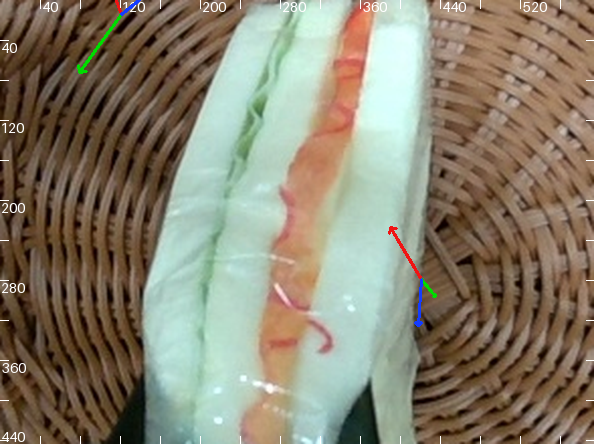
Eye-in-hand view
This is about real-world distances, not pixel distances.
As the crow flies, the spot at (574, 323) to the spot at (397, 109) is 3.6 inches.
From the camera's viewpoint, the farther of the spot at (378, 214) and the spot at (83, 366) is the spot at (83, 366).
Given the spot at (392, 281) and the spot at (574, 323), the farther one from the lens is the spot at (574, 323).
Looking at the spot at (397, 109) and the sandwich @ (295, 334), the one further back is the spot at (397, 109).
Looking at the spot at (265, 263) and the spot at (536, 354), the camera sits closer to the spot at (265, 263).
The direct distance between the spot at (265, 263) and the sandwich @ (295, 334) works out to 0.6 inches.
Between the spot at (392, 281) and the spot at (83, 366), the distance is 5.0 inches.
